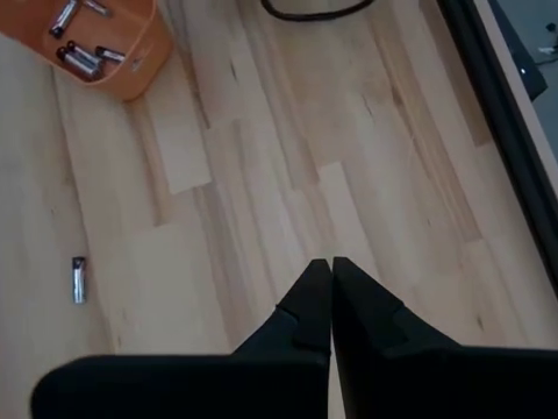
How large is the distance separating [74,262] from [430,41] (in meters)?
0.392

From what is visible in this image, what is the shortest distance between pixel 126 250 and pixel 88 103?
0.520 feet

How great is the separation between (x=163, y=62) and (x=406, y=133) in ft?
0.803

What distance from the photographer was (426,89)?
34.3 cm

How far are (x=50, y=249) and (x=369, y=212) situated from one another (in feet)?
1.013

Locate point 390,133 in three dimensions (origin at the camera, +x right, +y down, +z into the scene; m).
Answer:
(0.101, -0.069, 0.342)

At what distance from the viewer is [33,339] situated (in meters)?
0.363

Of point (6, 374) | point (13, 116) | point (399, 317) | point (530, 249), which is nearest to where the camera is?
point (399, 317)

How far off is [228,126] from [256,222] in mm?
97

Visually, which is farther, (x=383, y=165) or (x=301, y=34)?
(x=301, y=34)

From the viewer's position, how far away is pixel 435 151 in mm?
334

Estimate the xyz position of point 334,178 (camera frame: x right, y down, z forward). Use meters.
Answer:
(0.050, -0.028, 0.343)

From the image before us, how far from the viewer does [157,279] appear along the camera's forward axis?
353 millimetres

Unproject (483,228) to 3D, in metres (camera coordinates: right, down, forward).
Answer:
(0.174, 0.016, 0.320)

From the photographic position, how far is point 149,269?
0.356 metres

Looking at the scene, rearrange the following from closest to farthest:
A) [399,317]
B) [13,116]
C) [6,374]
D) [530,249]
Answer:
[399,317] → [530,249] → [6,374] → [13,116]

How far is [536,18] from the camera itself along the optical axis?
119.6 centimetres

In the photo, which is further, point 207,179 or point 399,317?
point 207,179

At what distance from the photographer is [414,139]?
33.8cm

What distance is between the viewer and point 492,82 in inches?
12.53

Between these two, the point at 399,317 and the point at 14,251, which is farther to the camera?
the point at 14,251

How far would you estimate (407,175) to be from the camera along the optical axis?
0.335 m

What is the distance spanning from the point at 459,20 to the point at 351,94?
113mm
